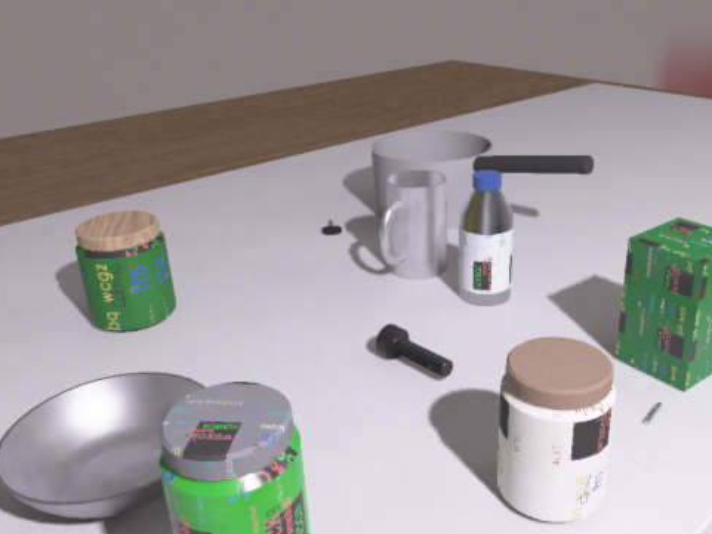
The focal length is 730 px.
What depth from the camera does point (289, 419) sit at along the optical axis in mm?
362

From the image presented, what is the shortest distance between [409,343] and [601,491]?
230mm

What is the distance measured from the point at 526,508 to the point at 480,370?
7.39 inches

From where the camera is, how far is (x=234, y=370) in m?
0.678

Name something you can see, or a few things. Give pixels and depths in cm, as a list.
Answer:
- mug (415, 224): 80.3 cm
- bolt (400, 346): 66.2 cm
- jar (125, 271): 72.5 cm
- bottle (486, 243): 73.2 cm

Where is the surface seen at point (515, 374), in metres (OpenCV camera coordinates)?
(0.102, 0.069, 0.453)

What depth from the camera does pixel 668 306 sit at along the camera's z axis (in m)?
0.588

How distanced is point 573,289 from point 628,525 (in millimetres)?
355

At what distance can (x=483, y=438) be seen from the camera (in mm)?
563

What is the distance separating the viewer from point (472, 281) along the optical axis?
75.6 cm

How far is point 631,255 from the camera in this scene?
1.987ft

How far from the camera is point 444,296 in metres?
0.789

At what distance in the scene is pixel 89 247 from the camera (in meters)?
0.721

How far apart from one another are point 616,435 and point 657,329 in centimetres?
10.8

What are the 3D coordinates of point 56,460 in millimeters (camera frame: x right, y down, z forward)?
(-221, 145, 558)
